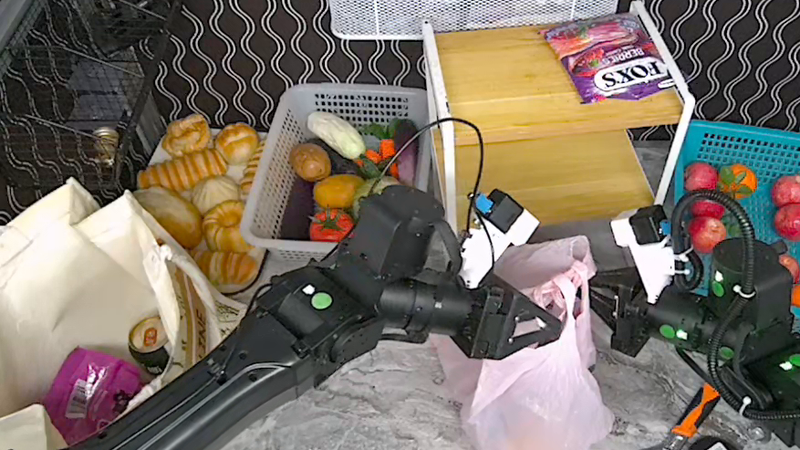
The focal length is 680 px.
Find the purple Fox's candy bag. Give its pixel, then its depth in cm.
(608, 59), 81.8 cm
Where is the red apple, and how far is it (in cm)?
(794, 223), 105.6 cm
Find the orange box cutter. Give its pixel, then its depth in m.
(690, 420), 0.901 m
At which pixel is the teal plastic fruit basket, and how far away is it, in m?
(792, 192), 1.102 m
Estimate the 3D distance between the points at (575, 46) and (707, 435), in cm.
53.6
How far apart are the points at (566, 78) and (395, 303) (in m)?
0.39
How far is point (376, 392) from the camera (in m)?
0.94
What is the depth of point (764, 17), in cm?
107.3
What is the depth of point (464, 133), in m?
0.77
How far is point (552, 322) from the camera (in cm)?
64.9
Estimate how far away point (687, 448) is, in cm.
87.3
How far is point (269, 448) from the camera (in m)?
0.89
